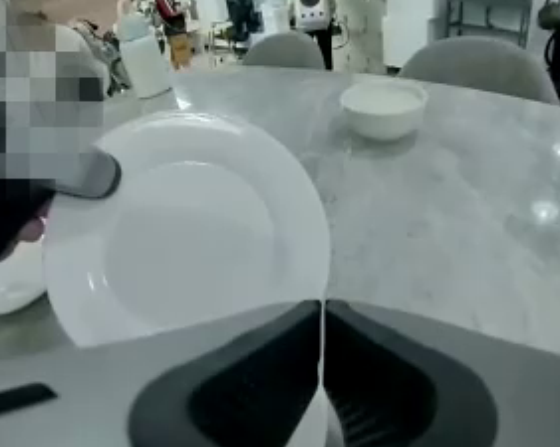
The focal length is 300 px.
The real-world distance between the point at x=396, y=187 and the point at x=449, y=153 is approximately 3.3 inches.
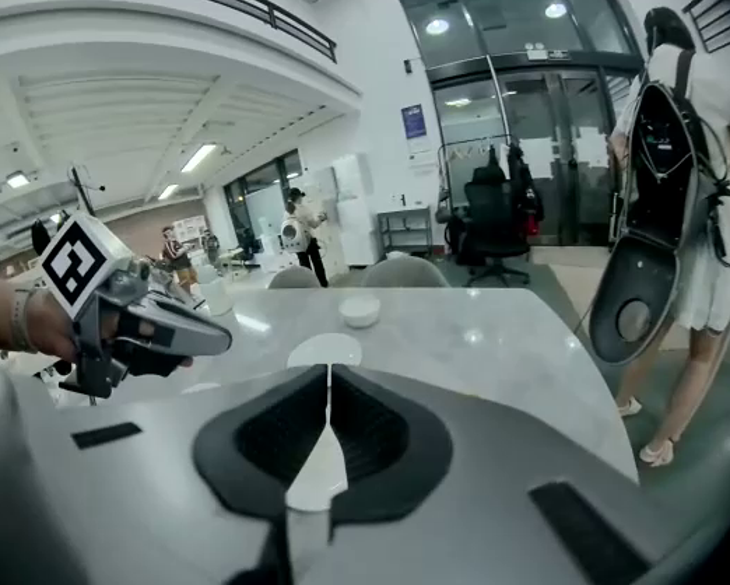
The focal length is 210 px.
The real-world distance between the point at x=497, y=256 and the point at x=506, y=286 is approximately 12.1 inches.
